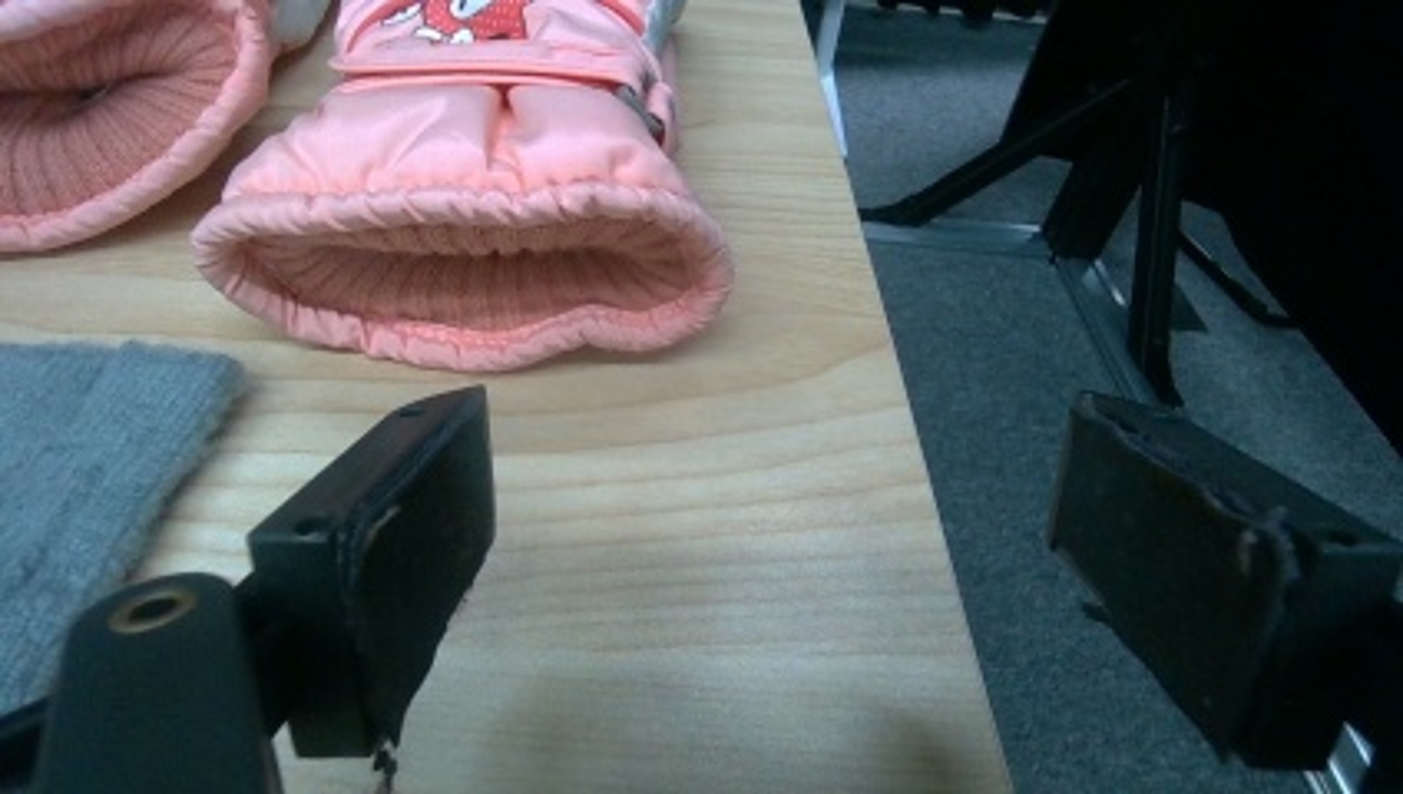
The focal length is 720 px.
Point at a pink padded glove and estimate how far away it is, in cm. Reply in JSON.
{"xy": [464, 226], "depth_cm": 13.1}
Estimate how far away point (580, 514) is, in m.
0.14
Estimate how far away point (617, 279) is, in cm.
15.1
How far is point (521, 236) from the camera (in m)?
0.14
